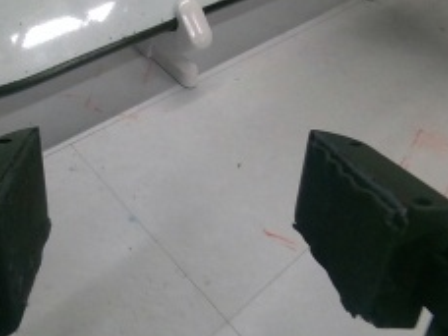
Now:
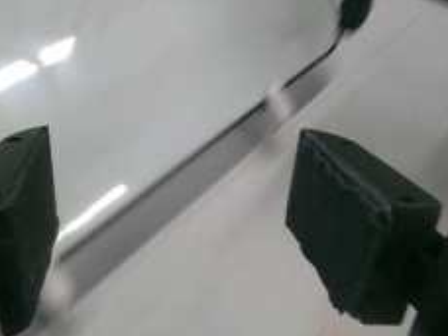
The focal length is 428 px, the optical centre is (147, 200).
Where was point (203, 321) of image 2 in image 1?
[312, 106]
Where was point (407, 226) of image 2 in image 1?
on the gripper
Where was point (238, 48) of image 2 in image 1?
out of view
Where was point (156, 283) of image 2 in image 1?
[268, 75]
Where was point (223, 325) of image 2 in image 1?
[330, 112]
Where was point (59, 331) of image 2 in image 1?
[185, 91]
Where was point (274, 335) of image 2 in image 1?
[376, 127]
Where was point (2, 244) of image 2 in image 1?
on the gripper
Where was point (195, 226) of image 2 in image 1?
[301, 43]
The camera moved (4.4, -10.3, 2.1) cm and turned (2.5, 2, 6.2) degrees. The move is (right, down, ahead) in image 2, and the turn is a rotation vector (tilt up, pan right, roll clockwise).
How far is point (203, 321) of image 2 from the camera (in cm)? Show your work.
Same point in image 1: (312, 106)
Lens distortion: small
Corrected for the turn = (312, 106) rotated by (-2.5, -2, -6.2) degrees = (284, 110)
Parallax in y = 110 - 321 = -211 px
Pixels from centre = 110 - 200 = -90 px
Depth = (focal length × move down - pixels from centre × move ahead) / parallax = (428 × (-10.3) - (-90) × 2.1) / (-211) = (-4408.4 - (-189)) / (-211) = -4219.4 / (-211) = 20.0 cm
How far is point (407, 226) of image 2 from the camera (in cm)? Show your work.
Same point in image 1: it moves with the camera, so can't triangulate
Depth by eye ≈ 7.6 cm
